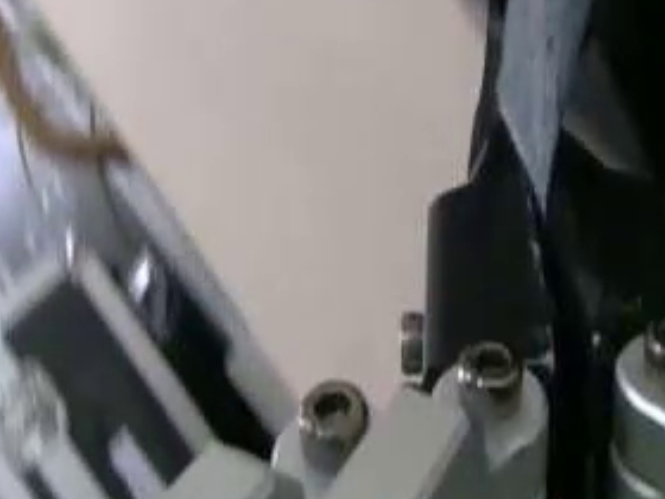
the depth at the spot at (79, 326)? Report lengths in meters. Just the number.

1.106

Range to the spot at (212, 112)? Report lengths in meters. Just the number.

0.646

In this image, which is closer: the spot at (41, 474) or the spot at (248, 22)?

spot at (248, 22)

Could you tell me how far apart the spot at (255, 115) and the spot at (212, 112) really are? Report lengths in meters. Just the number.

0.055

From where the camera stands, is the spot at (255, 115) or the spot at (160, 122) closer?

spot at (255, 115)

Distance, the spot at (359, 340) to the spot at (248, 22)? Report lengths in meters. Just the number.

0.208

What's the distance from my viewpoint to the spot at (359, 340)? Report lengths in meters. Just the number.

0.634

